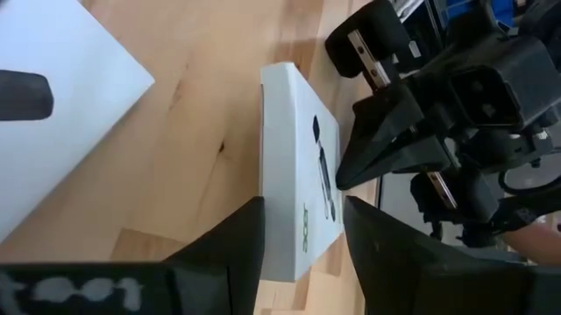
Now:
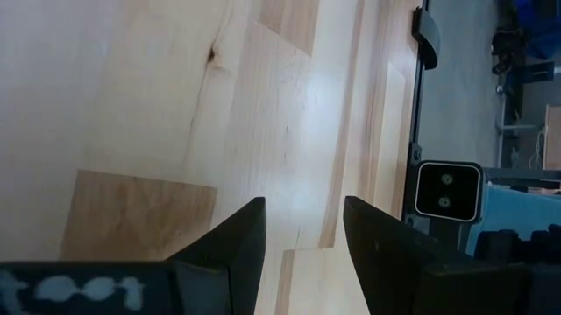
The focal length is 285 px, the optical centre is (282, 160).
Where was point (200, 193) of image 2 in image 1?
hidden
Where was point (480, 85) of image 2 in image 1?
hidden
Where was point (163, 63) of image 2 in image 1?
[188, 153]
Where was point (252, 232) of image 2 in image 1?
on the gripper
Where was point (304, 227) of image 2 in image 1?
[280, 289]
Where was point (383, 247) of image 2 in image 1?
on the gripper
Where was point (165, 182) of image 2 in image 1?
[178, 242]
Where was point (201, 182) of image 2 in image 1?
hidden
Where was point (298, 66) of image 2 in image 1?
hidden
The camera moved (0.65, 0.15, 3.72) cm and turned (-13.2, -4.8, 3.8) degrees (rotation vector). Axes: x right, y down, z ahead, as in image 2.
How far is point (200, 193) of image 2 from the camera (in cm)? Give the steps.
In image 1: hidden, so can't triangulate
Estimated depth ≈ 10.8 cm
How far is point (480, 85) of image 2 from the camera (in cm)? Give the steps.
In image 1: hidden, so can't triangulate
Estimated depth ≈ 267.1 cm
